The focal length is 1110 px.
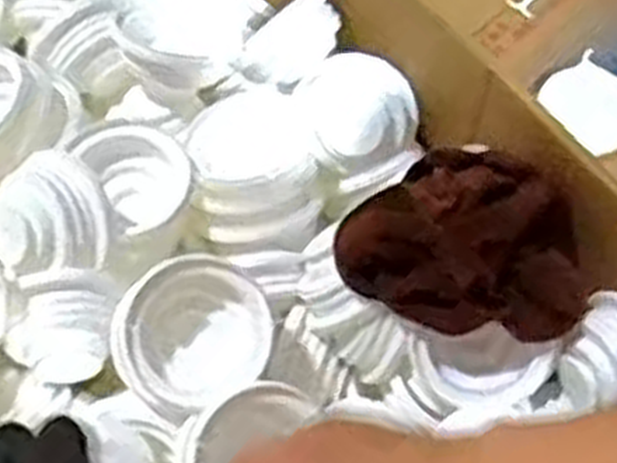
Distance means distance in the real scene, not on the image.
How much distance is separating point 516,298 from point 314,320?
0.429ft

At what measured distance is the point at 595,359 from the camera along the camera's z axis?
62.0 cm

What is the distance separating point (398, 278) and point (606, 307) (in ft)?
0.40

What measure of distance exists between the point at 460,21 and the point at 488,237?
679 millimetres

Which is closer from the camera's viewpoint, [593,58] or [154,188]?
[154,188]

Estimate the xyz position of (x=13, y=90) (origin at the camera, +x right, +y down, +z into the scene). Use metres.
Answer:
(-0.180, -0.086, 0.685)

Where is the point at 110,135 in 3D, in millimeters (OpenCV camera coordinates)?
(-118, -57, 667)

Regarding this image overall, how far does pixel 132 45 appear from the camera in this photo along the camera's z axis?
2.248ft

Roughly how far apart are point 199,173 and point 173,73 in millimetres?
68

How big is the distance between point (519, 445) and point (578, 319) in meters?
0.20

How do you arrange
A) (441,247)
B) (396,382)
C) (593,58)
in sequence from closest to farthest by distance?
1. (441,247)
2. (396,382)
3. (593,58)

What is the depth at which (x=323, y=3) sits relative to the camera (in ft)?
2.38

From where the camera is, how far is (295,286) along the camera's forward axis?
678 mm

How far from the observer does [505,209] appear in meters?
0.59

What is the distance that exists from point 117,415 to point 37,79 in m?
0.21

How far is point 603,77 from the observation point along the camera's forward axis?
1.02 meters

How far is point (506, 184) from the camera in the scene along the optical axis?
0.61m

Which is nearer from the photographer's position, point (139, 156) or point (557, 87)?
point (139, 156)

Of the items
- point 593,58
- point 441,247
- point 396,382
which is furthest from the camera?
point 593,58

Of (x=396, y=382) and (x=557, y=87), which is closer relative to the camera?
(x=396, y=382)

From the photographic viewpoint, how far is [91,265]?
0.64 metres

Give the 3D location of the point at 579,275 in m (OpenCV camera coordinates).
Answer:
(0.152, 0.025, 0.612)

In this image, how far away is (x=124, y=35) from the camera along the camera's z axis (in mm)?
686
